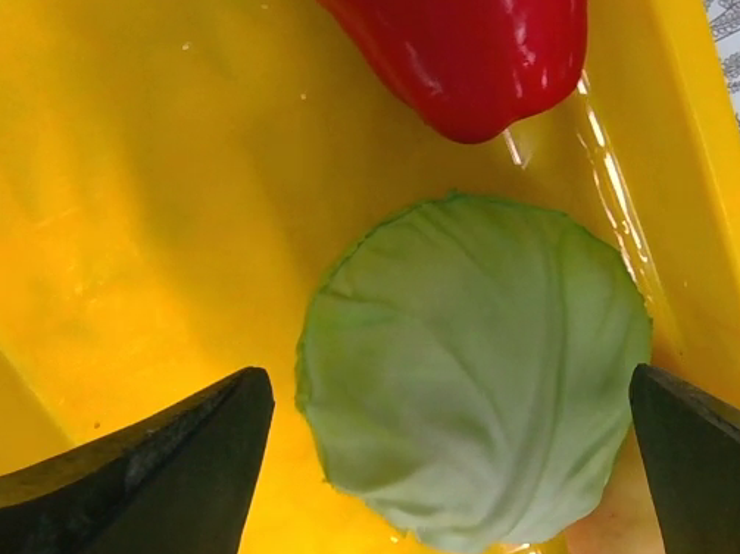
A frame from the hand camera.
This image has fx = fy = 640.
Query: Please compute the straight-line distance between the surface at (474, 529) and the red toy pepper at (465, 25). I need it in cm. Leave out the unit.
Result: 11.9
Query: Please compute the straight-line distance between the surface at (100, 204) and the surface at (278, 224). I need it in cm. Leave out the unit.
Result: 5.7
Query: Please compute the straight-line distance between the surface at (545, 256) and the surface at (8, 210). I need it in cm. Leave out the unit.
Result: 17.4
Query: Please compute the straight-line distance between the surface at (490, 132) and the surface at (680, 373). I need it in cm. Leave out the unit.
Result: 12.9
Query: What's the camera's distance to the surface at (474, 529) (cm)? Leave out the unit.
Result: 15.2
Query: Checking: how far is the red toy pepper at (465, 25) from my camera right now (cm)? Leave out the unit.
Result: 14.2
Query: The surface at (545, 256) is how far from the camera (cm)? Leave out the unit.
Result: 15.1
